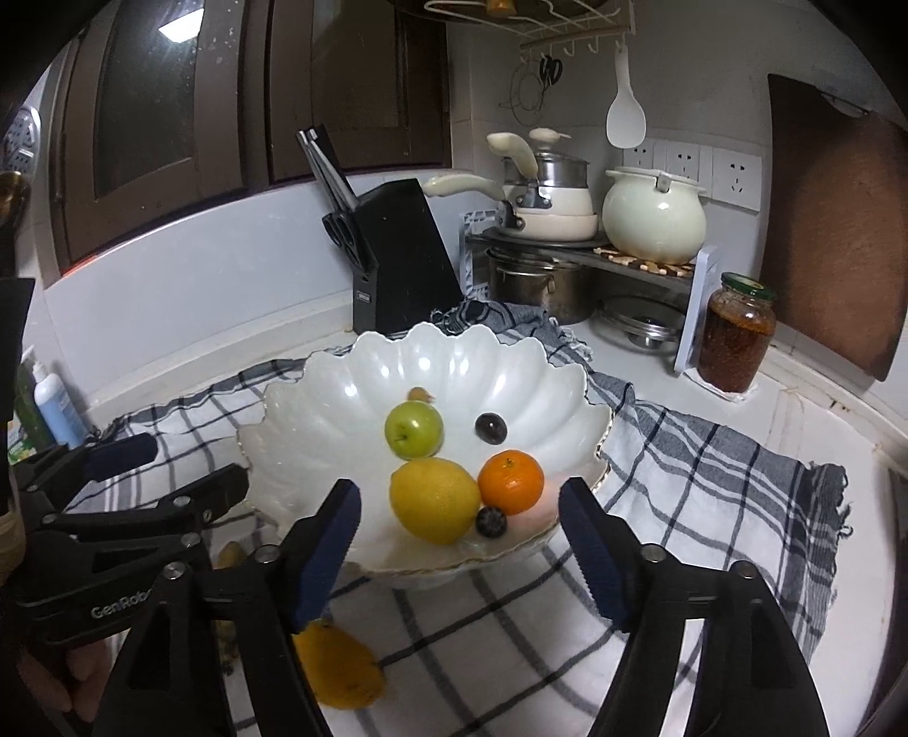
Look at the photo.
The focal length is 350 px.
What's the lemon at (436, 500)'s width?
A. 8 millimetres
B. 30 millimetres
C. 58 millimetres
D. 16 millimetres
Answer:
C. 58 millimetres
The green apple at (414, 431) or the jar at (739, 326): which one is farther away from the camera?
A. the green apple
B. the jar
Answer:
B. the jar
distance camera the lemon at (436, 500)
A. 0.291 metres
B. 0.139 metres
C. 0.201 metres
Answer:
C. 0.201 metres
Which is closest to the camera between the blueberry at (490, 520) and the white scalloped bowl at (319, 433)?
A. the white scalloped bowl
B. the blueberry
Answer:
B. the blueberry
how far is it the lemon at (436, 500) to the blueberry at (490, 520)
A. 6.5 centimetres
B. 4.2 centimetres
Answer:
B. 4.2 centimetres
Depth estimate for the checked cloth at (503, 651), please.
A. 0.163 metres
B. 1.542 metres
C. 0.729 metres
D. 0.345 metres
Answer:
A. 0.163 metres
